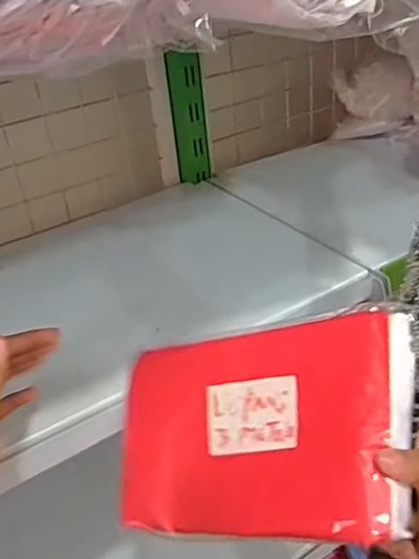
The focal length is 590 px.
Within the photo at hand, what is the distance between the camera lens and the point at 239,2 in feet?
0.95

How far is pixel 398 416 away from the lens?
35.6 cm

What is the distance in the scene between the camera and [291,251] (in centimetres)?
65.0

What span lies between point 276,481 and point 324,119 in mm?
710

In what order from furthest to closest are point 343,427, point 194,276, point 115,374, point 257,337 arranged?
point 194,276
point 115,374
point 257,337
point 343,427

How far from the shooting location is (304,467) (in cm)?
37.7

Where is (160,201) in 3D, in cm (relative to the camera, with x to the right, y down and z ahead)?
(-6.7, -10.7, 81.0)

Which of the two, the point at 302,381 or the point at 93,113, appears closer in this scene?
the point at 302,381

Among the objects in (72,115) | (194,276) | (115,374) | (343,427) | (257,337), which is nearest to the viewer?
(343,427)

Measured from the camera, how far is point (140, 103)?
79.0 centimetres

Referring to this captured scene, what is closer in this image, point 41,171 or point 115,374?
point 115,374

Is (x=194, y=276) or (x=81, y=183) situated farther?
(x=81, y=183)

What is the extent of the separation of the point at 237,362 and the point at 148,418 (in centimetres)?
8.6

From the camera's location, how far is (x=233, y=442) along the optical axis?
42.4 centimetres

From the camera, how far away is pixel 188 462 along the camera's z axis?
436 mm

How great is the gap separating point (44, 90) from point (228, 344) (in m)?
0.43

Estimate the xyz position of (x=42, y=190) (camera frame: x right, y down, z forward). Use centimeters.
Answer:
(-21.7, -11.5, 76.7)

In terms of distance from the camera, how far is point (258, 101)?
0.89 m

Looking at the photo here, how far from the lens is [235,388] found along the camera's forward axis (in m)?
0.43

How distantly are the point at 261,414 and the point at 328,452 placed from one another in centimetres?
6.1

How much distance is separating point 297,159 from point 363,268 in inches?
13.91

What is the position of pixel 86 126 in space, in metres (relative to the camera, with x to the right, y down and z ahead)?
(-0.159, -0.197, 0.757)

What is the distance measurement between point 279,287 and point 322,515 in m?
0.28
